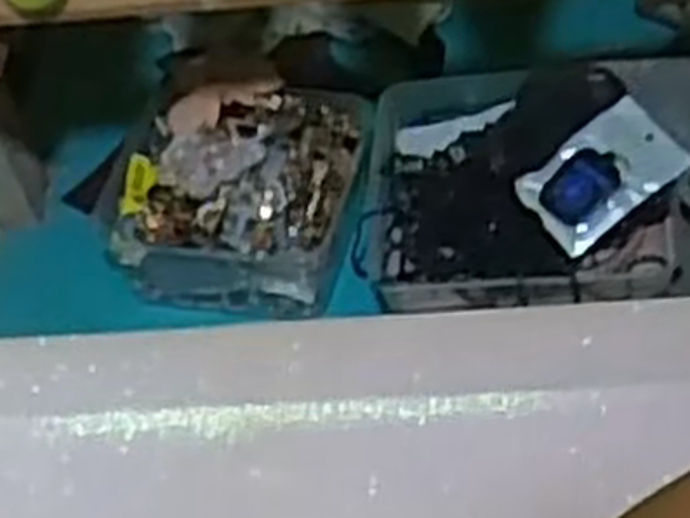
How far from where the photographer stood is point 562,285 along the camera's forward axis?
2.698ft

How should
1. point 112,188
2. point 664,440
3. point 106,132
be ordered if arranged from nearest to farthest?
point 664,440 → point 112,188 → point 106,132

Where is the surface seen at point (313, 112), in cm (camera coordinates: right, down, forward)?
(-2.0, -9.8, 93.3)

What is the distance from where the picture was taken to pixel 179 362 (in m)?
0.718

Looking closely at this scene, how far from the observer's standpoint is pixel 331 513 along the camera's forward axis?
66.3 centimetres

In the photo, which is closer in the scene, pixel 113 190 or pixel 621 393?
pixel 621 393

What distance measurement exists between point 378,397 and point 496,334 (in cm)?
7.1

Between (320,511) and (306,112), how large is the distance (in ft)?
1.152

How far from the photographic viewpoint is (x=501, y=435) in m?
0.675

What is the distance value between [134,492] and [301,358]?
10.8 cm

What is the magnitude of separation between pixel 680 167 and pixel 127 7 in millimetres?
344

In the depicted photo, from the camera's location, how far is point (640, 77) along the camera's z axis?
0.912 m

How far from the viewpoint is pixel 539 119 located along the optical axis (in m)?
0.905

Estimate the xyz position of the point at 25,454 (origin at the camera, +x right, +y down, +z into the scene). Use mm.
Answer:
(-160, 99, 702)

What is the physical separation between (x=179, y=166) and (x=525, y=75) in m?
0.240

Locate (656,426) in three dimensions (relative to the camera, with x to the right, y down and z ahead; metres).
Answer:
(0.154, 0.083, 0.669)

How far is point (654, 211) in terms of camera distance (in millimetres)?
848

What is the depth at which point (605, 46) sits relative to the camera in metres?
1.057

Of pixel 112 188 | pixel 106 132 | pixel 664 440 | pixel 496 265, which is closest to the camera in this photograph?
pixel 664 440

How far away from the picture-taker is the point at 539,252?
2.762 ft

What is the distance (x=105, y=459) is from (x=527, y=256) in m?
0.291

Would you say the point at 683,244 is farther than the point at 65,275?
No

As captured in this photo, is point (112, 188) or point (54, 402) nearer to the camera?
point (54, 402)
